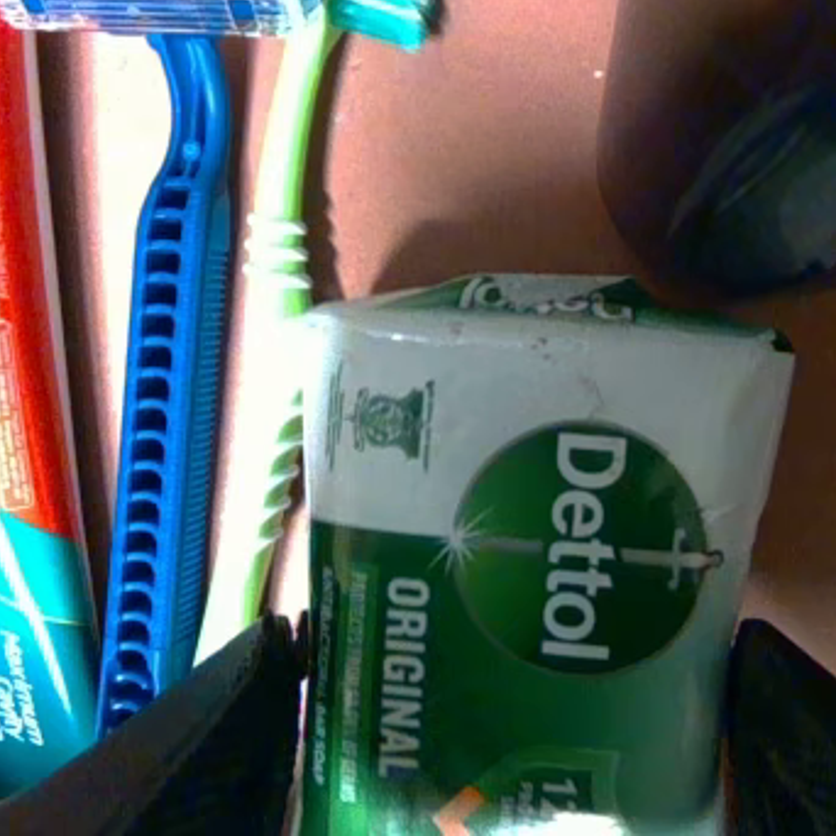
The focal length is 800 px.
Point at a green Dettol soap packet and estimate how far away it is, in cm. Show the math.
Location: (543, 419)
Endpoints: (312, 554), (749, 559)
Size in pixels = √((749 - 312)² + (559 - 554)²) = 437 px
Actual size ≈ 4.6 cm
Depth = focal length · actual size / size in pixels = 800 · 4.6 / 437 = 8.4 cm
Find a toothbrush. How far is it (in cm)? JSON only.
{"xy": [367, 1], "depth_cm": 10.1}
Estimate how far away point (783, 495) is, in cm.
11.2
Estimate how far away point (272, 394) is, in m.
0.110
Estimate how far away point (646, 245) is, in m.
0.107
